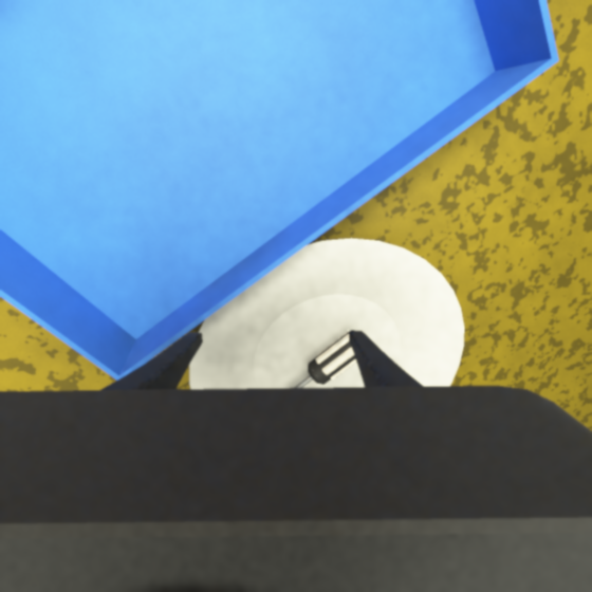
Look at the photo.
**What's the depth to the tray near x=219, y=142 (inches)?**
I'd say 6.4 in.

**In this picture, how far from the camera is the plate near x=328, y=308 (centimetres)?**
Estimated at 21.4 cm.

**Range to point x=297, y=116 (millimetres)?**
Its depth is about 164 mm.

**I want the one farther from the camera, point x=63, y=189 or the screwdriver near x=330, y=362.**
The screwdriver near x=330, y=362 is further away.

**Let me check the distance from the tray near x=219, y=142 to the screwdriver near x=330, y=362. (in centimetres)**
About 14.0 cm, straight-line.

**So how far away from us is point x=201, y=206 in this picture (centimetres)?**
17.5 cm, roughly.

